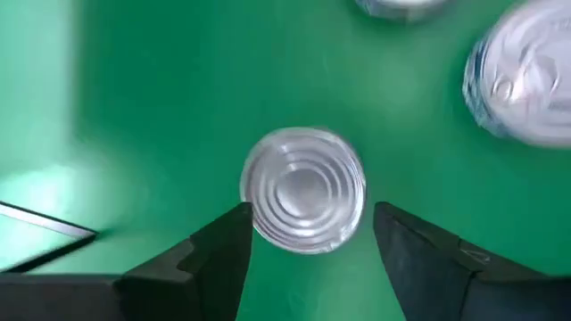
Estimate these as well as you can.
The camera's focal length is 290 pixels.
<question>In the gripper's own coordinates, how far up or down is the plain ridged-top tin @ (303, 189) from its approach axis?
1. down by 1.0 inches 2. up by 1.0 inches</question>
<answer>1</answer>
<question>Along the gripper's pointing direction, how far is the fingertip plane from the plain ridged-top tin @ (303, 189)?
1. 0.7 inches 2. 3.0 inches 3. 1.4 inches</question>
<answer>2</answer>
